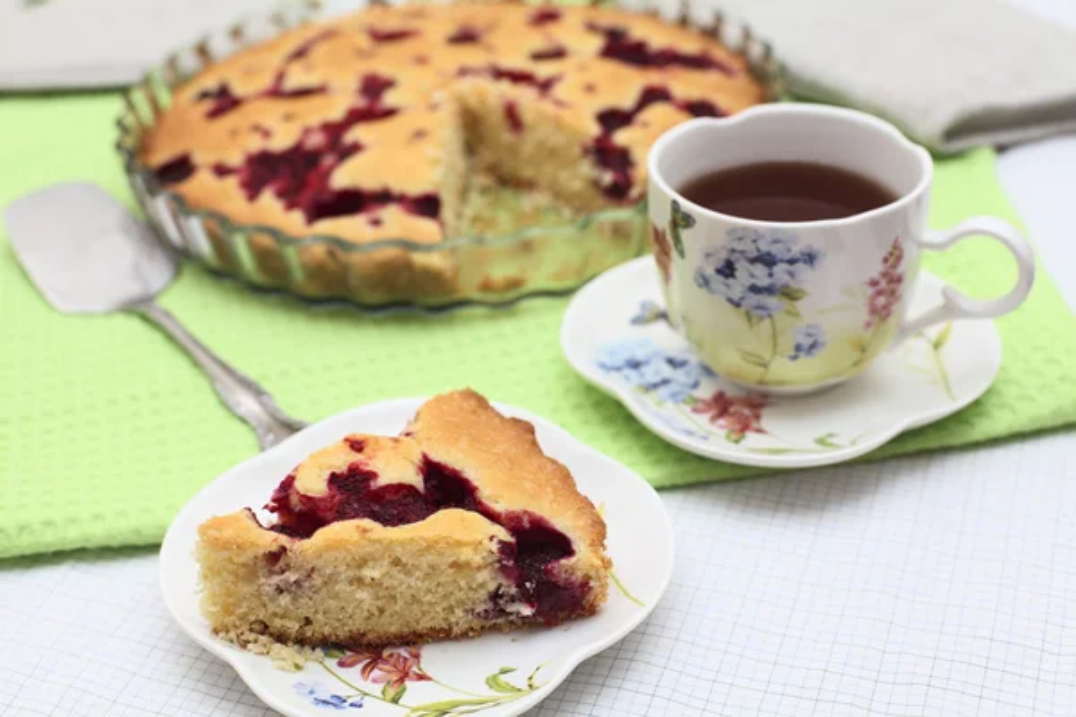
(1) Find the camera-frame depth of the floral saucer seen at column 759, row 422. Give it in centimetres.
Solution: 57.2cm
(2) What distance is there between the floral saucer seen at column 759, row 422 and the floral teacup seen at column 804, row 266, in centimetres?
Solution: 6.0cm
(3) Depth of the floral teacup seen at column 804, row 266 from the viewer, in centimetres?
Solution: 54.0cm
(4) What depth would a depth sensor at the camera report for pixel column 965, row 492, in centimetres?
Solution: 55.2cm
